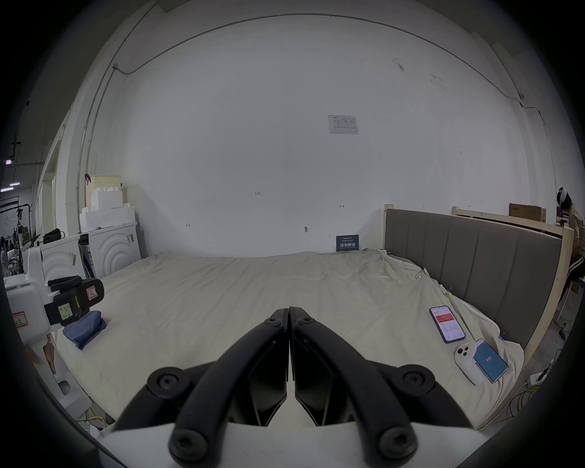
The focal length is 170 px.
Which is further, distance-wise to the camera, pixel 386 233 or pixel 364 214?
pixel 364 214

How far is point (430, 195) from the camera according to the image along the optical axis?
1.149 metres

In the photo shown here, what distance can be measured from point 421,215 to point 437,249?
0.657ft

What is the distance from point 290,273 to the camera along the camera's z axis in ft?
2.916

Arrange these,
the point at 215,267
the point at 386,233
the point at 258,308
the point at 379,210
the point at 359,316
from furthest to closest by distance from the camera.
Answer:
1. the point at 379,210
2. the point at 386,233
3. the point at 215,267
4. the point at 258,308
5. the point at 359,316

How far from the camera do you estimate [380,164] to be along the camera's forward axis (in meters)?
1.140

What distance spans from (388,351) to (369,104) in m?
1.569

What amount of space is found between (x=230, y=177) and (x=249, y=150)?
24.7 centimetres

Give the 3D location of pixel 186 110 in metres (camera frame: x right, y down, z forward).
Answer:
(-0.966, -1.123, 1.109)

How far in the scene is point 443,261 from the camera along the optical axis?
1.708 feet

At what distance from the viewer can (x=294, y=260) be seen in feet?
3.534

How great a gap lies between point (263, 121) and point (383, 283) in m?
1.314

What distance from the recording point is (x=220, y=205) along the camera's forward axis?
1.254 metres

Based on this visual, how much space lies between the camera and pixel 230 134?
1.150m

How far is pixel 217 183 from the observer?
1223 mm

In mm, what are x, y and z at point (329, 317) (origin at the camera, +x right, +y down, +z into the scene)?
(119, 268, 507)

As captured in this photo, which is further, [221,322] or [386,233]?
[386,233]

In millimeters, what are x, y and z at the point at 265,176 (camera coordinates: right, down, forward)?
(-195, -422, 1201)

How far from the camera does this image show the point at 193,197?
125.1 cm

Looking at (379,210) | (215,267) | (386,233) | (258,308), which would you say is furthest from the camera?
(379,210)

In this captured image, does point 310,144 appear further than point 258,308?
Yes

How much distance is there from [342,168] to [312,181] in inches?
9.56

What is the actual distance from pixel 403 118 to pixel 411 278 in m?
1.305
